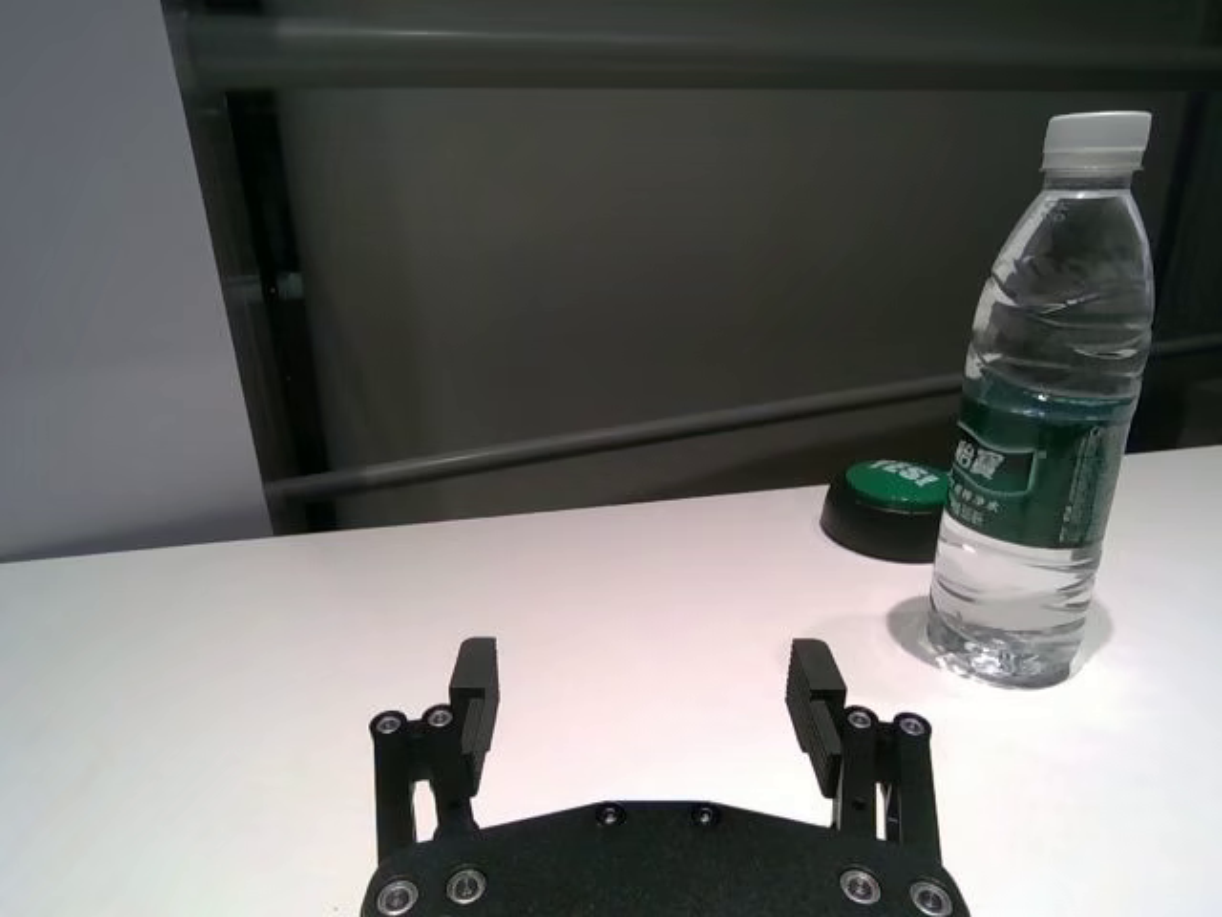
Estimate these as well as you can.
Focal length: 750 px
(1) Determine whether the white screw cap @ (1100, 142) is wider than 4.4 cm.
Solution: No
